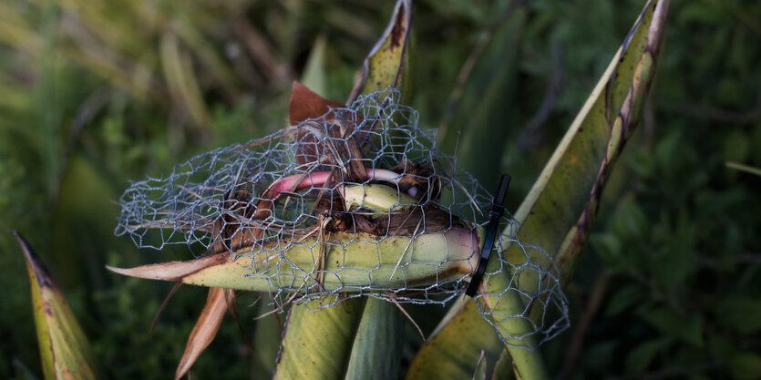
Question: Find the distance between the pointed leaf at (345, 259) and the camera. Use cm.
Answer: 38.3

Question: Find the distance between the black zip tie at (489, 233) and the camera. Use cm.
Answer: 38.7

Question: Find the distance between the chicken wire mesh at (349, 216) and the camera. Use cm.
Answer: 39.5

Question: Find the distance between point (272, 246) and the camera. Use cm.
Answer: 39.1

Question: Find the distance between point (652, 15) and the camera. Use cm.
Answer: 42.7

Question: Find the distance between point (302, 256) and the camera. Use cm.
Answer: 38.7

Question: Depth reading at point (632, 56) in cm?
Answer: 44.6

